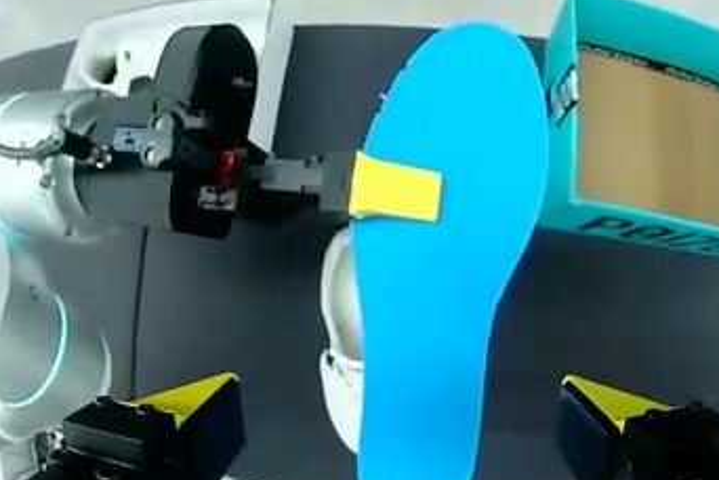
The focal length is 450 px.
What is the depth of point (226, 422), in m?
0.095
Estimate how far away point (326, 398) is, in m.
0.531
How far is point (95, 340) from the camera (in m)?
0.264
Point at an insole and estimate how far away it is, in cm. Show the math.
Pixel: (463, 114)
Edges: (355, 263), (507, 283)
Span in the image = √((507 - 355)² + (283 - 263)²) = 153 px
Real span ≈ 7.0 cm
Depth = focal length × real span / span in the image = 450 × 7.0 / 153 = 20.6 cm
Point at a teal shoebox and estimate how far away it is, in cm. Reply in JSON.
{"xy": [682, 135], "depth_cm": 58.2}
